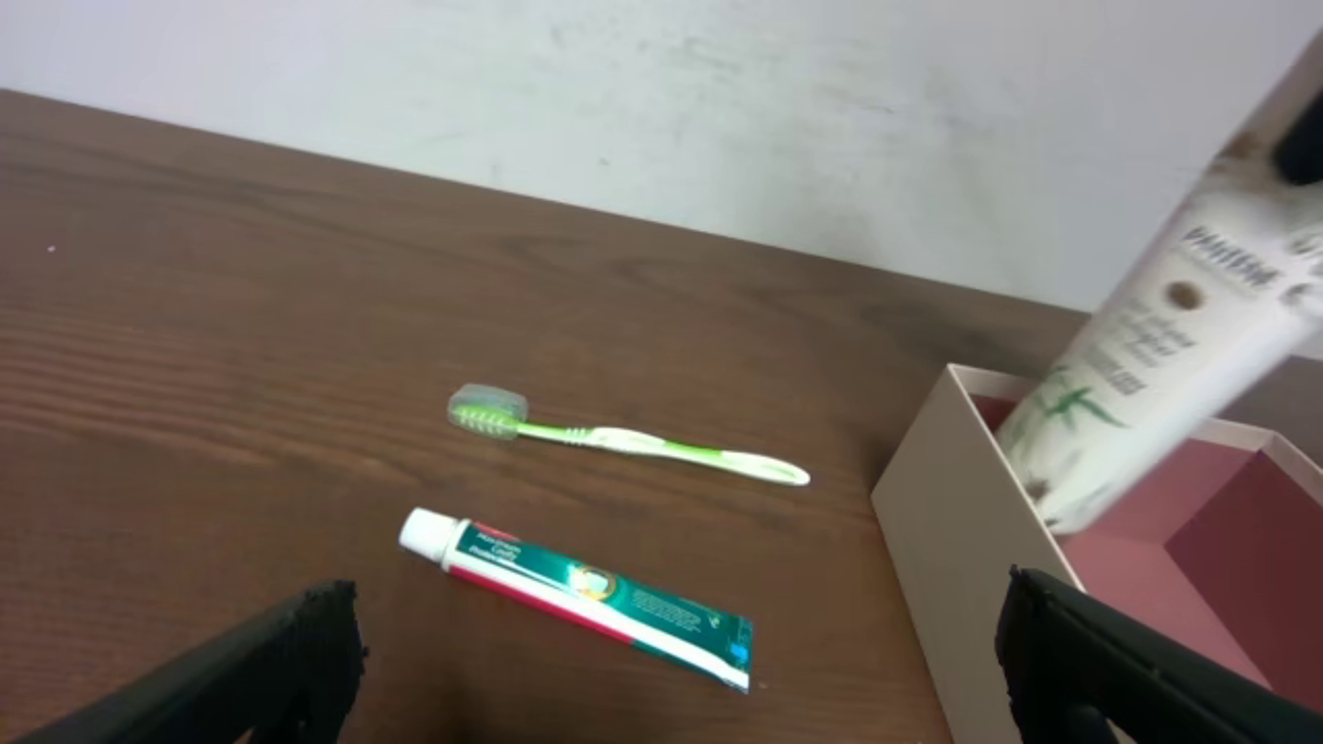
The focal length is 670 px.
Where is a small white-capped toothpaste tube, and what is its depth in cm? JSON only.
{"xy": [699, 637], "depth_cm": 25.8}
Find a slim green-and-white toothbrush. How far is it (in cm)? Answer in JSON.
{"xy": [488, 410], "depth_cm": 33.3}
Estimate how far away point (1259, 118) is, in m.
0.208
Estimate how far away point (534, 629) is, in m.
0.257
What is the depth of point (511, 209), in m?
0.552
